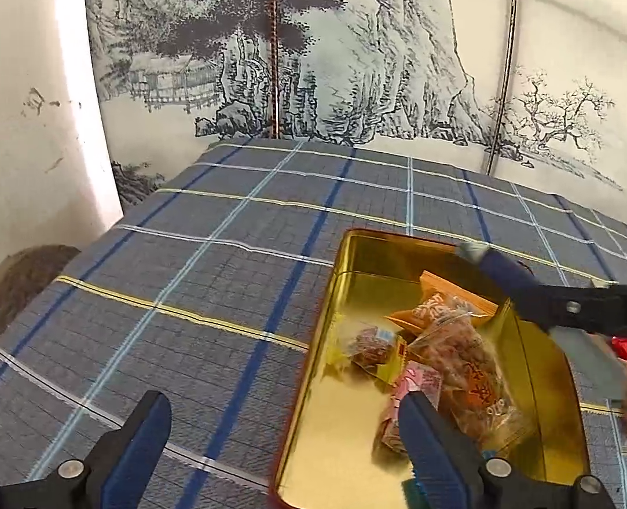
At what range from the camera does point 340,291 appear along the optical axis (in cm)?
30.6

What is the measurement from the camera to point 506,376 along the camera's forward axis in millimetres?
245

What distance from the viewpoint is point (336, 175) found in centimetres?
53.9

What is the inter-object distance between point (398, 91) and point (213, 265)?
577 millimetres

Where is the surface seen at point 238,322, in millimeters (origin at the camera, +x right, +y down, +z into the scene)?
(-60, 53, 274)

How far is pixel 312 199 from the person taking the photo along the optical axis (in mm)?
463

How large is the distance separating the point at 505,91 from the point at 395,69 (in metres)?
0.245

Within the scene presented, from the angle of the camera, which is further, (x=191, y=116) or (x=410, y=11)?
(x=191, y=116)

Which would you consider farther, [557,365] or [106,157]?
[106,157]

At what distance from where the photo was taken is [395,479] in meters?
0.177

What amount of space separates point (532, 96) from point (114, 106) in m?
1.002

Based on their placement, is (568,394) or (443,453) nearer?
(443,453)

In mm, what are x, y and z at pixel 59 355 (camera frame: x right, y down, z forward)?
(-207, 76, 228)

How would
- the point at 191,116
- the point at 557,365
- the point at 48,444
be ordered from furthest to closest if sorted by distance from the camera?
the point at 191,116, the point at 557,365, the point at 48,444

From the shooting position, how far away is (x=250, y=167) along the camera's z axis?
0.558m

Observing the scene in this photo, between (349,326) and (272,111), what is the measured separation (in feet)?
2.097

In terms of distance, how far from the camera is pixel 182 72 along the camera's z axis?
0.715 meters

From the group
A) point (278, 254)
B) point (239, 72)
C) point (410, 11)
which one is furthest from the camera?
point (239, 72)

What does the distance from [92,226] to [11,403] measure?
887 millimetres

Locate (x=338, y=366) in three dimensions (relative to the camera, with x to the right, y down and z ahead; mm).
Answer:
(19, 79, 245)

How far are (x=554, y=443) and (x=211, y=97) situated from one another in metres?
0.851

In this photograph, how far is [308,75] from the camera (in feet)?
2.291

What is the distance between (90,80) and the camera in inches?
28.82
